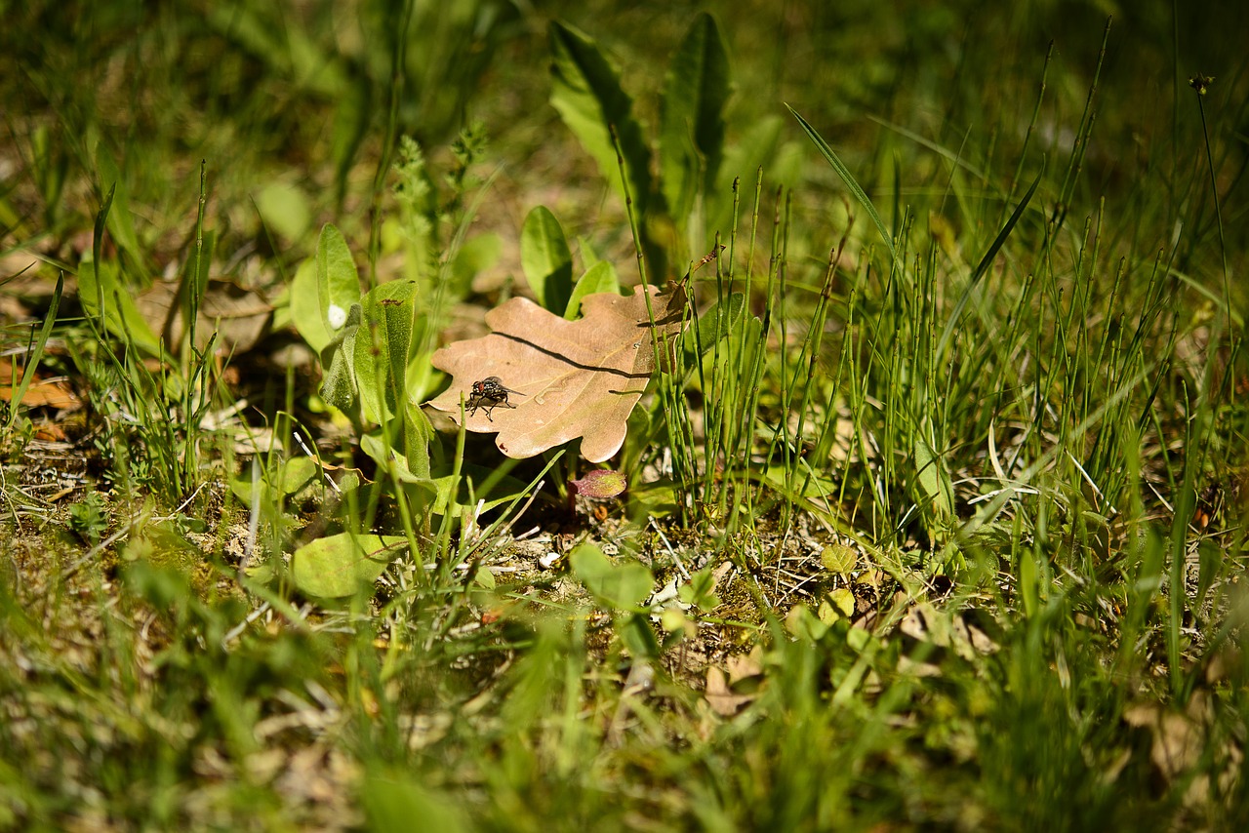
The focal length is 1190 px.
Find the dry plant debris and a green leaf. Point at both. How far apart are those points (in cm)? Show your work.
Dry plant debris: at (562, 369), depth ≈ 34.8 cm
Green leaf: at (692, 117), depth ≈ 41.1 cm
Gap in the image plane ≈ 9.8 cm
Depth gap = 41.1 - 34.8 = 6.3 cm
Distance = √(gap in the image plane² + depth gap²) = √(9.8² + 6.3²) = 11.7 cm
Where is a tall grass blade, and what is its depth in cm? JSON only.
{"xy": [847, 180], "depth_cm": 31.8}
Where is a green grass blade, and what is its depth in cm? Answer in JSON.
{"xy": [984, 268], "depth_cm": 32.4}
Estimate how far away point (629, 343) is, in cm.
34.3
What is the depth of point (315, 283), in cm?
36.9
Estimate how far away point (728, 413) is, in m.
0.340
